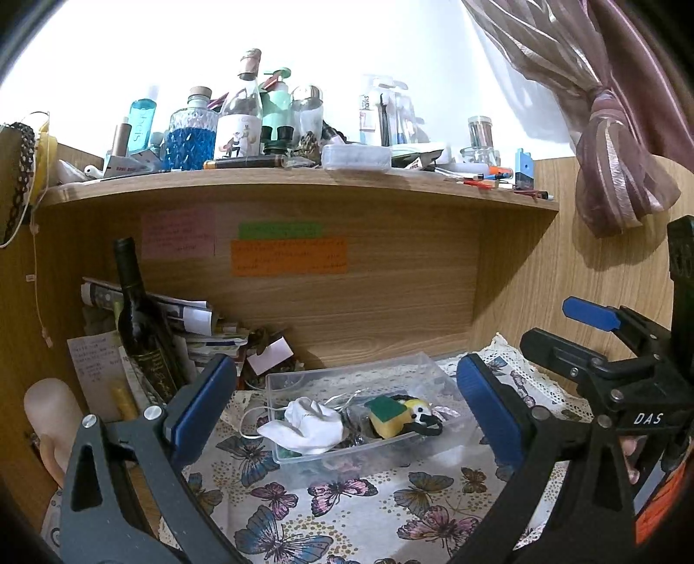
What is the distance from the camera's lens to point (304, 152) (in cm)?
26.6

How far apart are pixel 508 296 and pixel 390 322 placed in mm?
260

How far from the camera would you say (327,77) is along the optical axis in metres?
0.415

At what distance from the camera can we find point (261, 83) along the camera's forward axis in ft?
1.073

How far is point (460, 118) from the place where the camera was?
0.507 meters

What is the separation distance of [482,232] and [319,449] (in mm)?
543

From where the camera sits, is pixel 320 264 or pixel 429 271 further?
pixel 429 271

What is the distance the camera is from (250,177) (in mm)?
215

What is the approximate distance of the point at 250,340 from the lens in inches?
17.25

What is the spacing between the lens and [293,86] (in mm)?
403

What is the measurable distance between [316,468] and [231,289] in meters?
0.324

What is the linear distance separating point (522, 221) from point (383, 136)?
0.311m

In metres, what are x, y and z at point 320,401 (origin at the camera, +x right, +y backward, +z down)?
(-0.043, -0.405, 0.198)

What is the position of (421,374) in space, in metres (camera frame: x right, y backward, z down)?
(0.128, -0.426, 0.161)

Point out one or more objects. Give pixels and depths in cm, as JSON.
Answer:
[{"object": "dark wine bottle", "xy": [141, 330], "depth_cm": 23.8}, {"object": "white sock", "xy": [306, 425], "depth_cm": 24.2}]

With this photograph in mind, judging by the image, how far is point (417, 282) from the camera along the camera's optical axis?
1.773 feet

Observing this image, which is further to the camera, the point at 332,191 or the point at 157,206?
the point at 157,206
